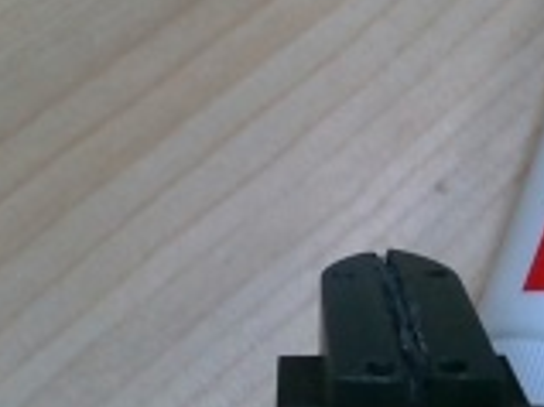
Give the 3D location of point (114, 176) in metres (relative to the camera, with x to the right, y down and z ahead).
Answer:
(-0.030, -0.005, 0.147)

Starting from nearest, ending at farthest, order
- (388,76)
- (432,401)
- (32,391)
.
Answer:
(432,401) → (32,391) → (388,76)

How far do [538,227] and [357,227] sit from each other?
0.033 m

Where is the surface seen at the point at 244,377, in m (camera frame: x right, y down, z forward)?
(-0.005, 0.031, 0.129)

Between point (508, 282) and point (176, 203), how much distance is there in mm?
63

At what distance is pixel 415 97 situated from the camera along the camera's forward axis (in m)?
0.154

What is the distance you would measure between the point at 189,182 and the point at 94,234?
21 mm

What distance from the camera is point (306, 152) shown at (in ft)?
0.488

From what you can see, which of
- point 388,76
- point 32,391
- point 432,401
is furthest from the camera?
point 388,76

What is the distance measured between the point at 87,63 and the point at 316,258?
6.4cm

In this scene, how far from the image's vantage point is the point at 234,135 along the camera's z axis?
0.151 metres

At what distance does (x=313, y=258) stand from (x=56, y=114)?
0.060m

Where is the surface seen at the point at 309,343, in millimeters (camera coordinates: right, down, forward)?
(7, 25, 132)

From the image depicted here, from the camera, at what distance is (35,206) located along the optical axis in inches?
5.70

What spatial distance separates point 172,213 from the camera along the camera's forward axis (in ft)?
0.471

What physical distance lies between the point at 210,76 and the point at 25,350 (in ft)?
0.215

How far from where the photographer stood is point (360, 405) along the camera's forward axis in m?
0.075

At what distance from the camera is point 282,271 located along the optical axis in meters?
0.138

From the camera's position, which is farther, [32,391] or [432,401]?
[32,391]

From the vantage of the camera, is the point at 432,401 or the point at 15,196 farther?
the point at 15,196

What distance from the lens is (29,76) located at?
0.158 m

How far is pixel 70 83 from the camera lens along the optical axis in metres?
0.157

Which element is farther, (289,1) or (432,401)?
(289,1)
